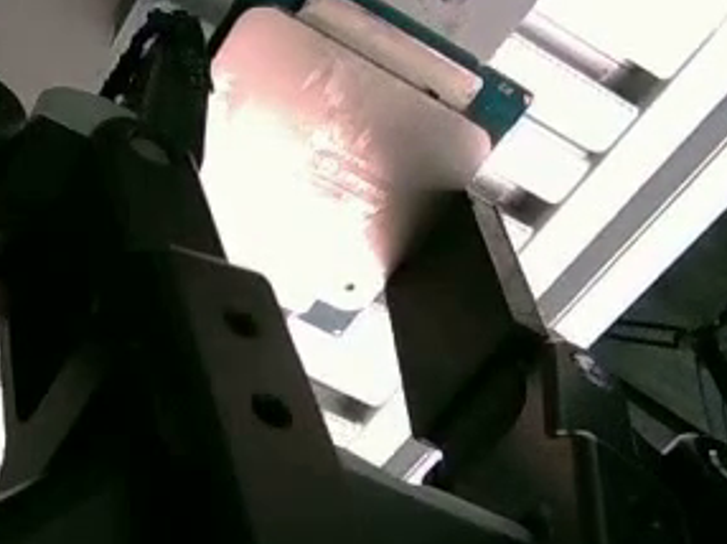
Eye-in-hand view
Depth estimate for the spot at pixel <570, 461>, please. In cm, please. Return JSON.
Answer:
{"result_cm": 10.5}
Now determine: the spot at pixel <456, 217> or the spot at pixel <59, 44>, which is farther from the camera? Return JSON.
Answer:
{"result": "spot at pixel <59, 44>"}
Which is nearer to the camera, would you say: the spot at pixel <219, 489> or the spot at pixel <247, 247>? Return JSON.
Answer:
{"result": "spot at pixel <219, 489>"}
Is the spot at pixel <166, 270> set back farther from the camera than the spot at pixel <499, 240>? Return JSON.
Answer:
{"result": false}
